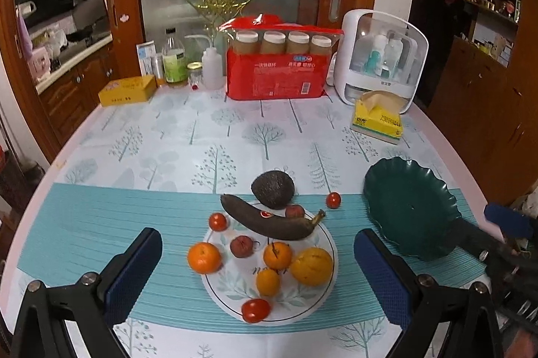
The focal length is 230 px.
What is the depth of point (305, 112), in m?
0.583
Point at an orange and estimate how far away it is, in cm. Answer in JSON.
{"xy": [203, 258], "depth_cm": 27.2}
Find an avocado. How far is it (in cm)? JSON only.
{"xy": [272, 188], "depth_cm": 34.3}
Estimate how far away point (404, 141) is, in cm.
51.8
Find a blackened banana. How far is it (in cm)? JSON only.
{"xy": [268, 224], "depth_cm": 31.7}
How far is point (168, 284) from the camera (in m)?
0.271
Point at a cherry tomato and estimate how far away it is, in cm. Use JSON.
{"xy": [255, 310], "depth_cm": 23.4}
